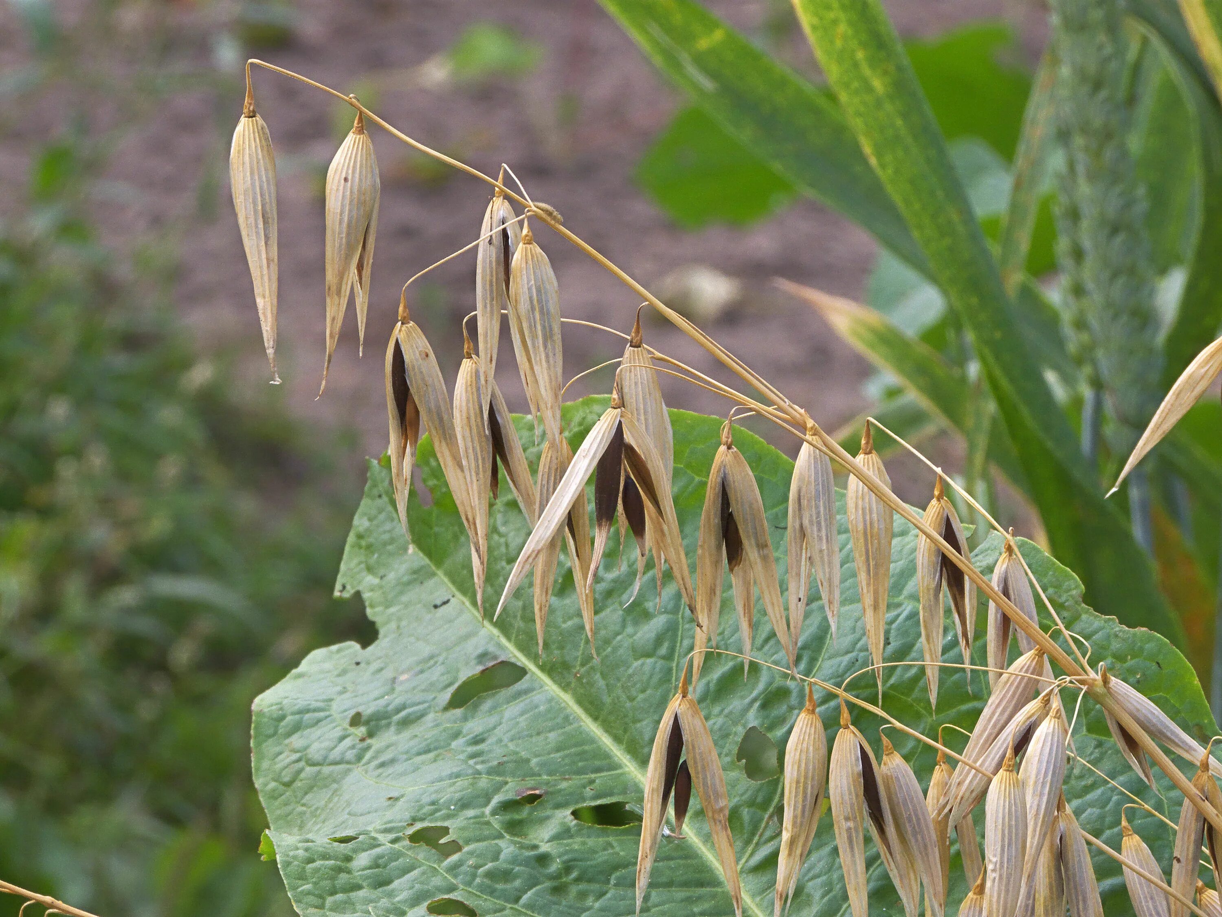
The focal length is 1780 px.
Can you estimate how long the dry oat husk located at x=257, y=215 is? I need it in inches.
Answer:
1.0 in
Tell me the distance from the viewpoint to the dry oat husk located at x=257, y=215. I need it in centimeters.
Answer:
15.6 cm
